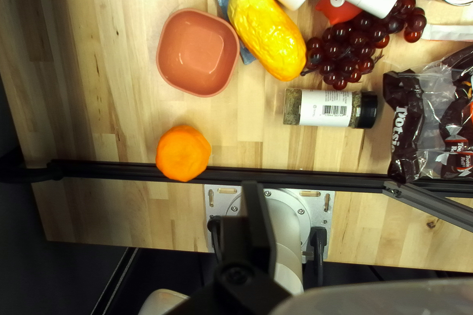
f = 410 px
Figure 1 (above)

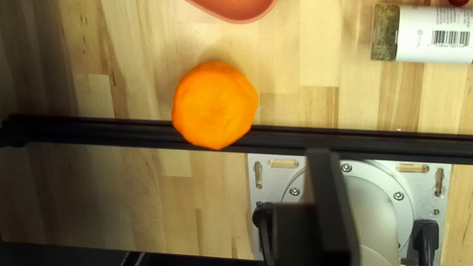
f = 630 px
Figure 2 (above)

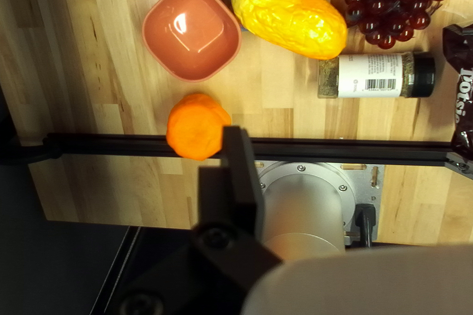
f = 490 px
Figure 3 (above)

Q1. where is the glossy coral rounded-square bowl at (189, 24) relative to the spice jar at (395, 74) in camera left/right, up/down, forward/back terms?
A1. Left by 19.3 cm, up by 6.1 cm and forward by 5.2 cm.

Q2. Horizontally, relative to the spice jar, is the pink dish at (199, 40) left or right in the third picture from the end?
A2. Left.

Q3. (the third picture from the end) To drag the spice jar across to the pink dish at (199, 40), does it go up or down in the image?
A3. Up.

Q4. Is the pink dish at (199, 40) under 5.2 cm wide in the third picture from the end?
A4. No.

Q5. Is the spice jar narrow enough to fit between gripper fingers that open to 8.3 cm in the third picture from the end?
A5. Yes.

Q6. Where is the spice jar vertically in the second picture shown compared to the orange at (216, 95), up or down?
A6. Up.

